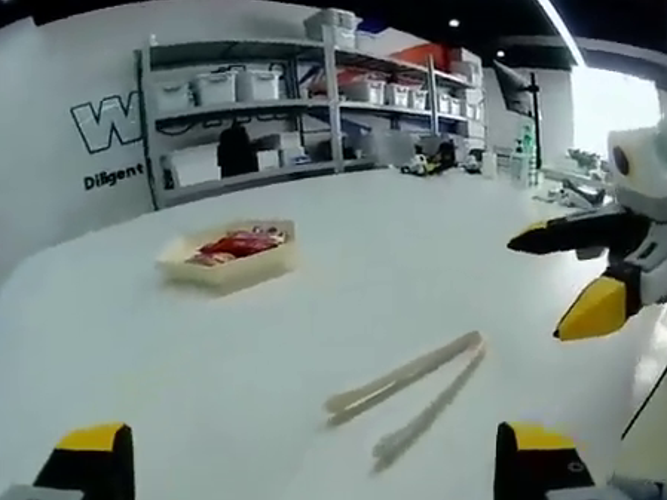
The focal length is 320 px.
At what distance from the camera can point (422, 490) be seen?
134 millimetres

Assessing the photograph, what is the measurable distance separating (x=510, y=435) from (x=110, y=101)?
2780mm

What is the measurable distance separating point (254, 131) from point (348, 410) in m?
2.979

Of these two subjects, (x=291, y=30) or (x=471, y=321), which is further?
(x=291, y=30)

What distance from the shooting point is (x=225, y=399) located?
0.210m

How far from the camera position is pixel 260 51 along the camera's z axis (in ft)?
7.428

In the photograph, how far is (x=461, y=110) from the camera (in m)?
3.795

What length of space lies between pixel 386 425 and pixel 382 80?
11.655 ft

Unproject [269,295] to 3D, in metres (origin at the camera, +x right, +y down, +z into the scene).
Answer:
(-0.076, 0.054, 0.365)

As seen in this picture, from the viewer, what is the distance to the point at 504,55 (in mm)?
3868

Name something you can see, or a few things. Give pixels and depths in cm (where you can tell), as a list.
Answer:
- white table [247, 380]: 23.0 cm
- shallow cream container [228, 252]

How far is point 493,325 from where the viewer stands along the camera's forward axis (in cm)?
28.1

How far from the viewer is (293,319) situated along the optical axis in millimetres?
316

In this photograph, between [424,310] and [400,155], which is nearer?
[424,310]

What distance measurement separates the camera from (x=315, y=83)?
2.714 metres

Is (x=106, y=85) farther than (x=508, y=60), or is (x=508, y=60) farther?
(x=508, y=60)

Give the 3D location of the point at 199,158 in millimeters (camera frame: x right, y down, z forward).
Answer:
(-966, -707, 2106)

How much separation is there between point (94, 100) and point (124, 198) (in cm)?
88.5
